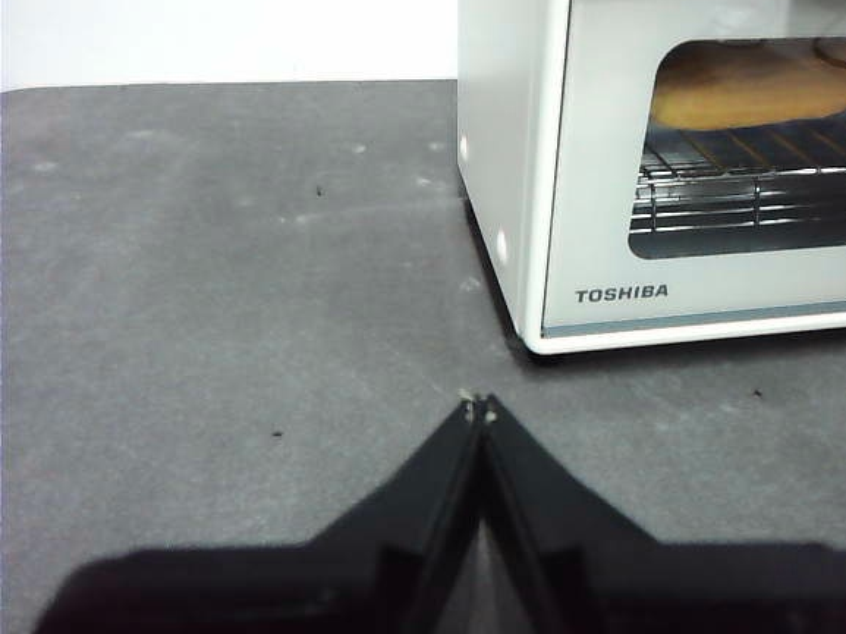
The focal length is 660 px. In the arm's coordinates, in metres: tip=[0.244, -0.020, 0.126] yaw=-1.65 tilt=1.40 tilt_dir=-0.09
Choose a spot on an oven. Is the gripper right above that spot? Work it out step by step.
Oven: pixel (515, 150)
Going straight down, the gripper lands: below the image
Offset right in the image ≈ 0.015 m
Offset up in the image ≈ 0.170 m
Image right, in the arm's axes = (cos(yaw), sin(yaw)) = (cos(-1.65), sin(-1.65)) = (-0.079, -0.997)
Image up, in the arm's axes = (-sin(yaw), cos(yaw)) = (0.997, -0.079)
Move = offset right × image right + offset up × image up = 0.015 × (-0.079, -0.997) + 0.170 × (0.997, -0.079) = (0.168, -0.028) m
New position = tip + move = (0.244, -0.020) + (0.168, -0.028) = (0.412, -0.048) m
Length of the move = √(0.168² + (-0.028)²) = 0.170 m
Lined up (within 0.02 m)? 0.170 ≥ 0.02, so no
